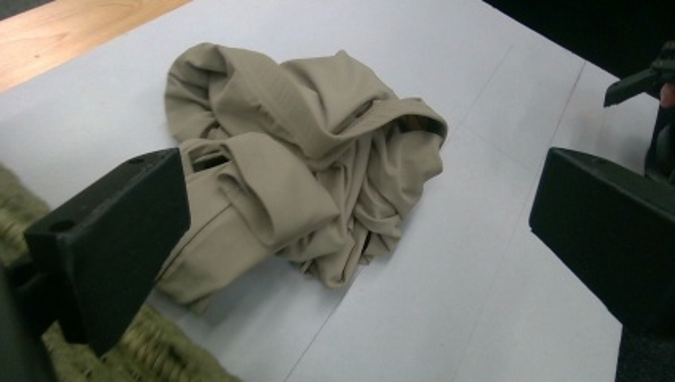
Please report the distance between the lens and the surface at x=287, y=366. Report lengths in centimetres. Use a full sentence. In camera coordinates, the surface at x=287, y=366 has a depth of 21.4 centimetres.
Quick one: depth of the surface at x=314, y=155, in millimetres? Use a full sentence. From the viewpoint of this photo, the surface at x=314, y=155 is 216 millimetres away.
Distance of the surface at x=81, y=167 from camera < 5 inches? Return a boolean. False
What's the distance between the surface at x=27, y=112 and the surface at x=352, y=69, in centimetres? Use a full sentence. The distance of the surface at x=27, y=112 from the surface at x=352, y=69 is about 24.7 centimetres.
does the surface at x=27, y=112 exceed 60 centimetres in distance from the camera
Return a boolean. False
